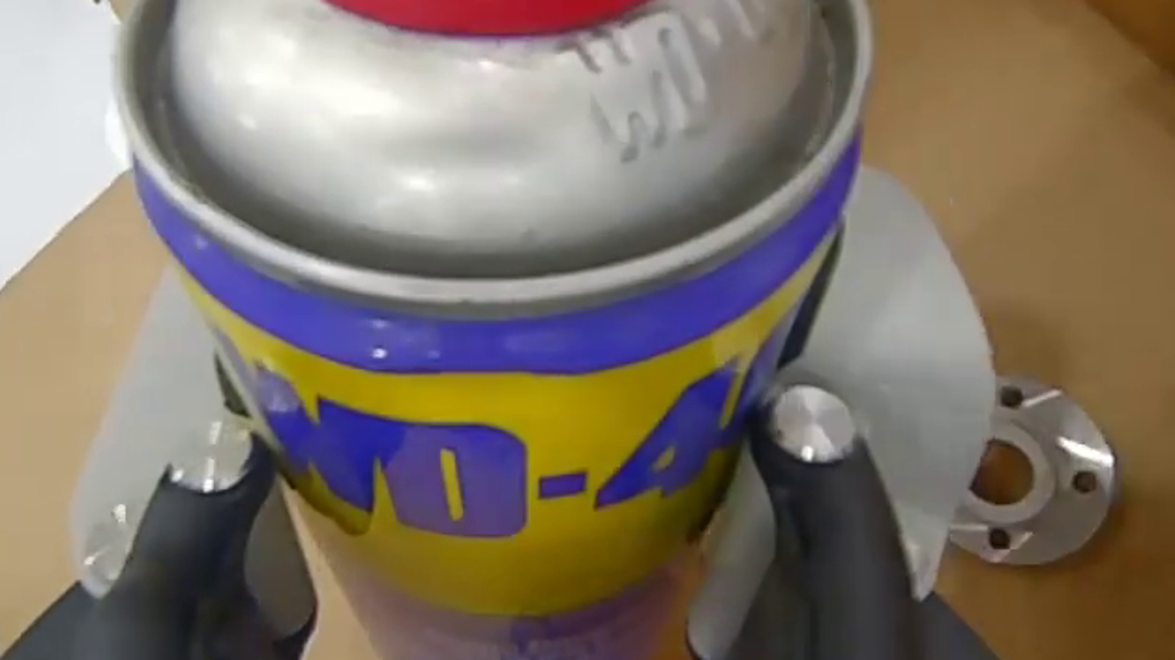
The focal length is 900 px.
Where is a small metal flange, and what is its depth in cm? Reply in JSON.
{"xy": [1026, 475], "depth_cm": 26.3}
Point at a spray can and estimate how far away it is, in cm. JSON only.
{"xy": [484, 210], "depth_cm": 6.6}
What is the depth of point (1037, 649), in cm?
25.9
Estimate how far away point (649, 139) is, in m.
0.07
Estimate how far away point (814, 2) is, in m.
0.08
